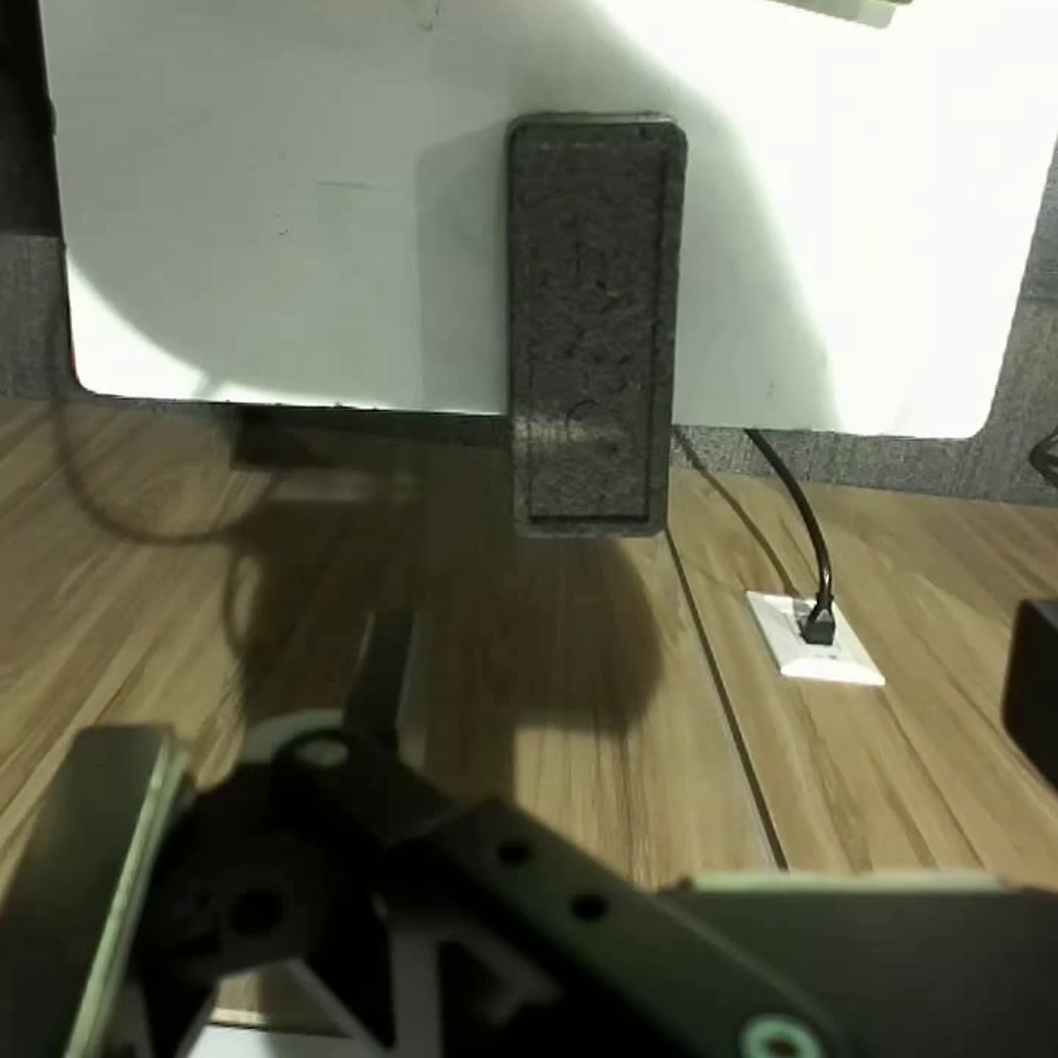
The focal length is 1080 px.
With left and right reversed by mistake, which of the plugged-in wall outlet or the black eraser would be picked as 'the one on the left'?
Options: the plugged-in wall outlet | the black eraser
the plugged-in wall outlet

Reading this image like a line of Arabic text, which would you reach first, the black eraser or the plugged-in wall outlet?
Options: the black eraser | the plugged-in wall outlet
the plugged-in wall outlet

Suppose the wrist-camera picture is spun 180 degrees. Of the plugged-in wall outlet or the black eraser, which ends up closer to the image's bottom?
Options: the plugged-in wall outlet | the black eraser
the black eraser

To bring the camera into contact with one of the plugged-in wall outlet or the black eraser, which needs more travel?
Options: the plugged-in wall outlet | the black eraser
the plugged-in wall outlet

